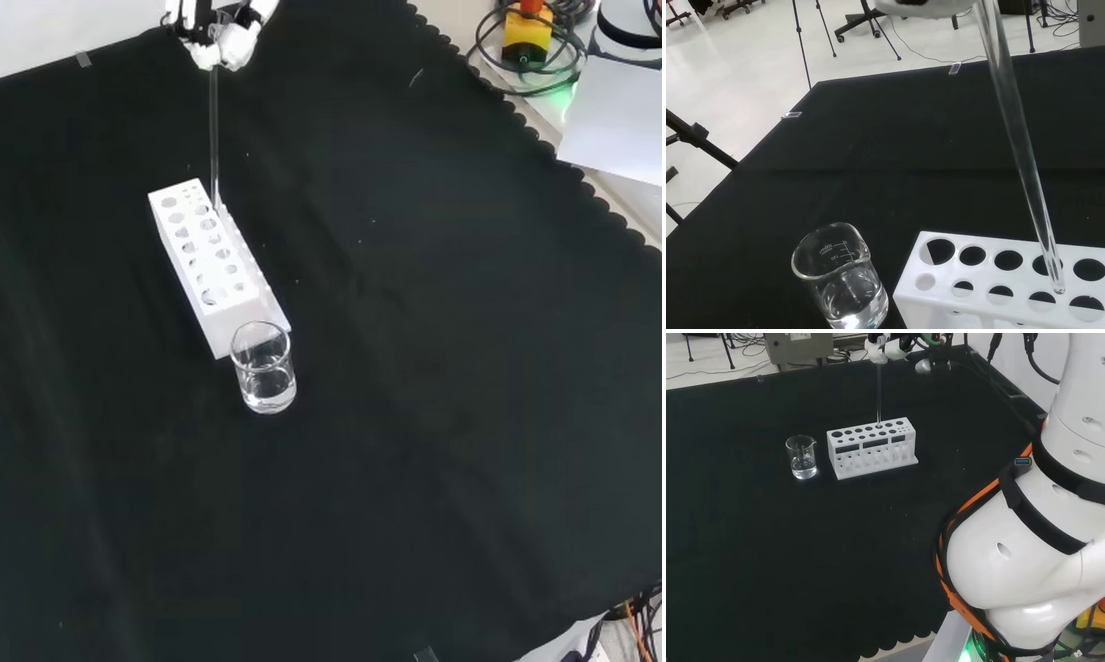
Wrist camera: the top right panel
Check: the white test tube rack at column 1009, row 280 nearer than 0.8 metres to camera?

Yes.

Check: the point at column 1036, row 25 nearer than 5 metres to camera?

Yes.

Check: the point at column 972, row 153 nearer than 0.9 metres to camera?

Yes.

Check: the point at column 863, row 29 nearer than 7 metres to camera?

Yes.

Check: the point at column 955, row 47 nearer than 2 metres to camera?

No.

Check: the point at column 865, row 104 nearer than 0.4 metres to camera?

No.

